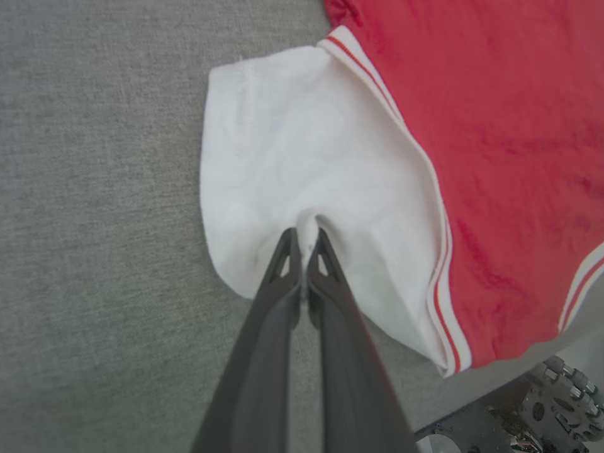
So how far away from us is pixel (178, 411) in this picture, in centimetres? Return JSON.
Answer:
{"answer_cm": 11.6}
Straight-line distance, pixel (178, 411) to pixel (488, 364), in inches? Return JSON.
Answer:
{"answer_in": 6.1}
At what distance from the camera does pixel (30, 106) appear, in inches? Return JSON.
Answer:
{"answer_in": 4.0}
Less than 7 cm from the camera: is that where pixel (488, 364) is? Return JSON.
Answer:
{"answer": false}
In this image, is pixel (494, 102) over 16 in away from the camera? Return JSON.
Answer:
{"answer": false}
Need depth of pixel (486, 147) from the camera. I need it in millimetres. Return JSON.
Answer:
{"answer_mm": 168}
